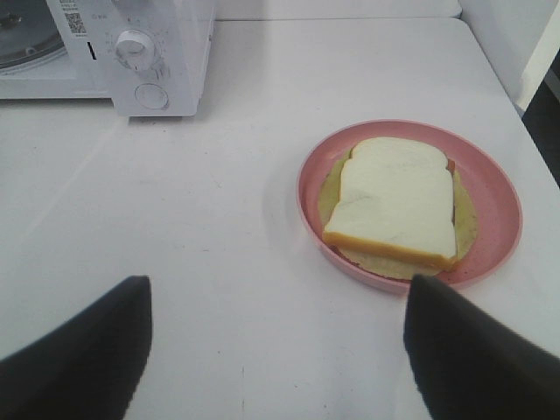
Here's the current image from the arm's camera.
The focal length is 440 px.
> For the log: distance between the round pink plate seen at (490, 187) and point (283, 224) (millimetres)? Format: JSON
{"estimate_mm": 213}
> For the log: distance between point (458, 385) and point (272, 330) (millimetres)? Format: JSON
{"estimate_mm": 289}
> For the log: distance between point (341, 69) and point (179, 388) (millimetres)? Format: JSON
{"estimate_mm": 449}
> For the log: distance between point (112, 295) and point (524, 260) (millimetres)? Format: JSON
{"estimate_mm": 412}
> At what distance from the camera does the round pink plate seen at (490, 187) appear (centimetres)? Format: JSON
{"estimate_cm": 44.5}
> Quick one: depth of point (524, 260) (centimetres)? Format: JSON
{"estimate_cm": 41.3}
